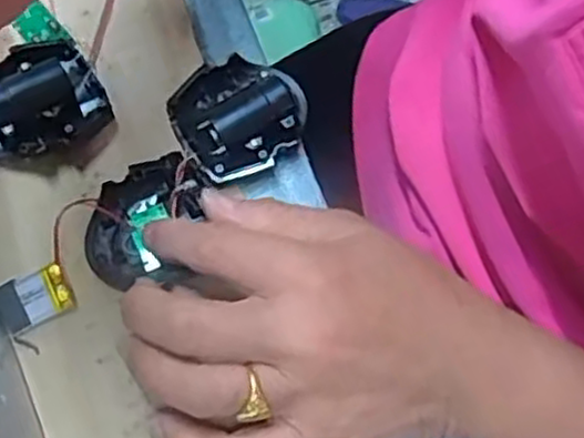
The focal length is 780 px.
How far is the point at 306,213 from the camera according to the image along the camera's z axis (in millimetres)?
314

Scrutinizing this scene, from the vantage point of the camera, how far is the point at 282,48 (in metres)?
1.194

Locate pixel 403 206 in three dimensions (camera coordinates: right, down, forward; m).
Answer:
(0.060, -0.007, 0.427)

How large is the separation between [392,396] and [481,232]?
0.118m

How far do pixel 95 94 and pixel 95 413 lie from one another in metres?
0.142

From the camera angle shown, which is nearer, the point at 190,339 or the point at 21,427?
the point at 190,339

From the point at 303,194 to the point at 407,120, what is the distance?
111 mm

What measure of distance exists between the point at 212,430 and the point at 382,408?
0.210 ft

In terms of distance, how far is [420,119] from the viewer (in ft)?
1.403

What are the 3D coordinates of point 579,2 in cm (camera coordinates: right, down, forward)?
(8.3, -6.3, 23.4)

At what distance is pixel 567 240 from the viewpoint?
0.324m

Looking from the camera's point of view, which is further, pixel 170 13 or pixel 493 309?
pixel 170 13

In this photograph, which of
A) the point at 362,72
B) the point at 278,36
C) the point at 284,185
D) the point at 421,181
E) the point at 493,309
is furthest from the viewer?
the point at 278,36

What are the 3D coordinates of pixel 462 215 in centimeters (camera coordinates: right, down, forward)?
(8.4, -0.2, 39.7)

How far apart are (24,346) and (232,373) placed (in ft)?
0.326

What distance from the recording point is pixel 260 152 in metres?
0.338

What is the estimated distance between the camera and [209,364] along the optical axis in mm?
279

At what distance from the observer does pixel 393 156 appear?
0.440 m

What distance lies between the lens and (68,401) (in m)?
0.316

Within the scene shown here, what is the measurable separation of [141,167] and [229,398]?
0.112 m

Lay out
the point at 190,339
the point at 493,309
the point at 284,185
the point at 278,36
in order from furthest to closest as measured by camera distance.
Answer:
the point at 278,36, the point at 284,185, the point at 493,309, the point at 190,339

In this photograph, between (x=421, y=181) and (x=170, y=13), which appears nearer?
(x=170, y=13)

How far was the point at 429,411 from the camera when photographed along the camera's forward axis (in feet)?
0.991
